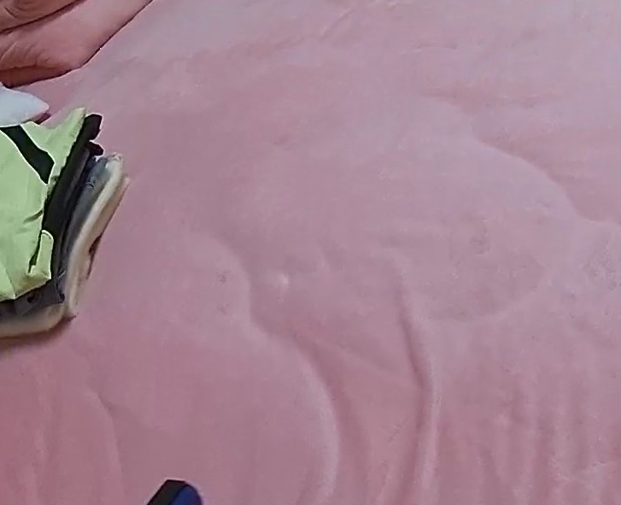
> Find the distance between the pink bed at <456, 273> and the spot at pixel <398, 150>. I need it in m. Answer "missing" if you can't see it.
0.194
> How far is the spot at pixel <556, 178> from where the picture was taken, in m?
0.515
